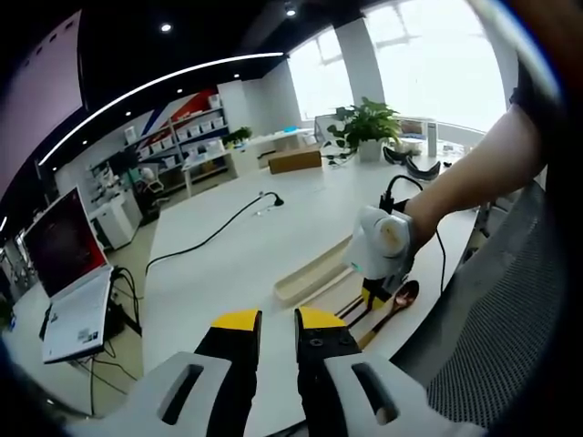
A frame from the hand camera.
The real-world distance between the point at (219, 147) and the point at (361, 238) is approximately 3.51 m.
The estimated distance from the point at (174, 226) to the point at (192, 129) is 5.34 m.
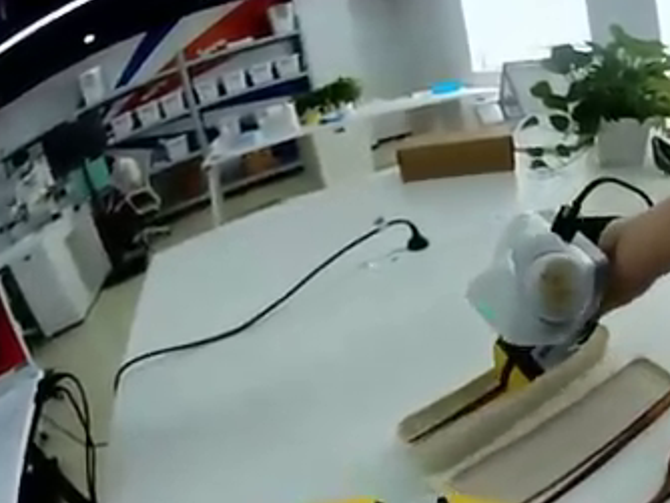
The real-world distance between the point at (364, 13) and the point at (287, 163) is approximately 2.55 m.
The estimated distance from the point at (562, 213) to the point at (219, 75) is 6.04 m.
